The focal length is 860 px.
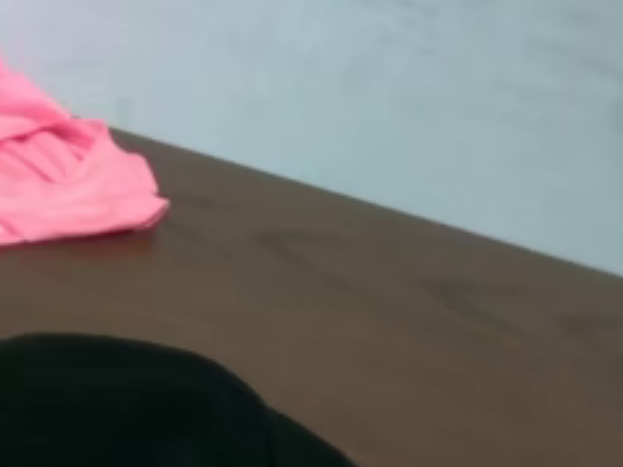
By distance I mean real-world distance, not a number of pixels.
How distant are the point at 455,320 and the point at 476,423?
3.89 inches

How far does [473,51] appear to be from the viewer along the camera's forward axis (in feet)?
1.969

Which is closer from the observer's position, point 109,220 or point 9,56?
point 109,220

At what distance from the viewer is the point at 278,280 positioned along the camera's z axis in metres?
0.496

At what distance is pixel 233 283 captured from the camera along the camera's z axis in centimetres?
47.7

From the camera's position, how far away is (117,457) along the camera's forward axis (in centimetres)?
29.0

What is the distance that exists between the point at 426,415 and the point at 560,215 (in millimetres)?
279

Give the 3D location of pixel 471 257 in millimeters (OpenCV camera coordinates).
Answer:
(108, 17, 615)

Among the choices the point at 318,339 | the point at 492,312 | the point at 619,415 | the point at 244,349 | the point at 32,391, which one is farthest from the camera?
the point at 492,312

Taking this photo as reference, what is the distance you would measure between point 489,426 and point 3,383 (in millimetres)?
256

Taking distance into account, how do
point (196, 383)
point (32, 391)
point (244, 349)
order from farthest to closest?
point (244, 349)
point (196, 383)
point (32, 391)

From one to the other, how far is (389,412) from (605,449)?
0.400 feet

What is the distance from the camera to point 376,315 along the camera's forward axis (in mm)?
501

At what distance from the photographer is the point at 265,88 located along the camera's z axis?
602 millimetres

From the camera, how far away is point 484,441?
42.8 centimetres

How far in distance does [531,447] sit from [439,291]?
0.452ft

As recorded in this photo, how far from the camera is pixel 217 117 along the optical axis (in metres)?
0.610

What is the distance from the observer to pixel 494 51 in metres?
0.601

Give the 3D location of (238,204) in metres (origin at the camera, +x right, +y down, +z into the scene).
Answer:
(-0.049, -0.019, 0.567)

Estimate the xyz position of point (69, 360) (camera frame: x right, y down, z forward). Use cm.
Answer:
(-9.4, 4.9, 32.1)

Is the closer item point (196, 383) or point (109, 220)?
point (196, 383)

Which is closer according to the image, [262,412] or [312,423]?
[262,412]

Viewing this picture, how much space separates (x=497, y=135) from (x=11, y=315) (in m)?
0.377
